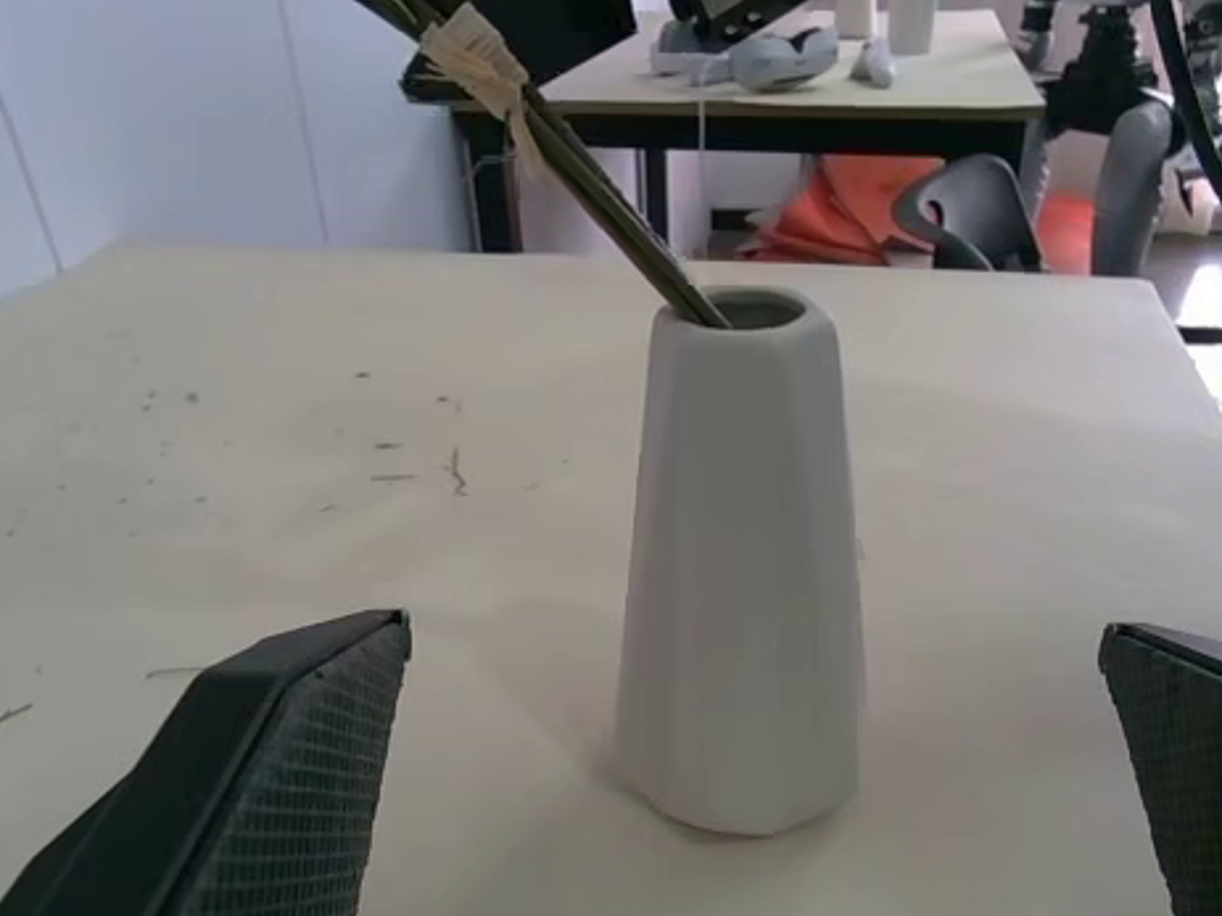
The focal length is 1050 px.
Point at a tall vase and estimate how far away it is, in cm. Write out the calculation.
Pixel: (742, 640)
Endpoints: (735, 832), (753, 291)
Size in the image = √((753 - 735)² + (832 - 291)²) = 541 px
Physical size ≈ 14.1 cm
Depth = focal length · physical size / size in the image = 1050 · 14.1 / 541 = 27.4 cm
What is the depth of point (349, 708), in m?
0.086
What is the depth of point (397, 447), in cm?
50.2
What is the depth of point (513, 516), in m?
0.446
